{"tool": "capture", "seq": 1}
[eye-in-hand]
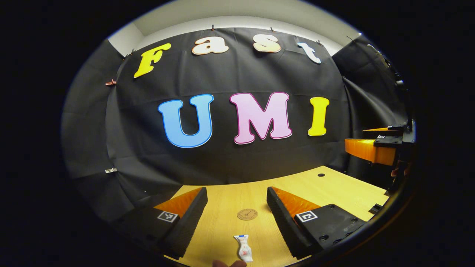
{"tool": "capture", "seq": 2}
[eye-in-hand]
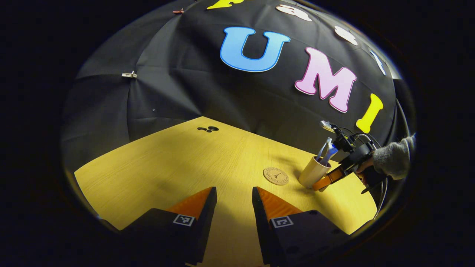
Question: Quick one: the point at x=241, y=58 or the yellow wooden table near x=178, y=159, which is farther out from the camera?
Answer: point at x=241, y=58

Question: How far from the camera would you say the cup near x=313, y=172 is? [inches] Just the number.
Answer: 11.6

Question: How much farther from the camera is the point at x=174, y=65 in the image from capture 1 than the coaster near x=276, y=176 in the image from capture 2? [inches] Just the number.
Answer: 8.2

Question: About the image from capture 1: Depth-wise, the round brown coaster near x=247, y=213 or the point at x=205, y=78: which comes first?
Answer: round brown coaster near x=247, y=213

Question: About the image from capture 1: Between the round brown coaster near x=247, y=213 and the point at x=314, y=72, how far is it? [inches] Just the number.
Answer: 41.4

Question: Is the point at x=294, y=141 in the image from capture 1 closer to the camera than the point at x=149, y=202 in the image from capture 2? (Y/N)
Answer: N

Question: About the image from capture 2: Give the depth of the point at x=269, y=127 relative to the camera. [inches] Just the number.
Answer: 24.2

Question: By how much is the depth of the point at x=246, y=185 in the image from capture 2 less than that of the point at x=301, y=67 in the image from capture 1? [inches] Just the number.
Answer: 12.1

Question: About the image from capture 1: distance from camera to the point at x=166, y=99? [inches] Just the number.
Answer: 23.1

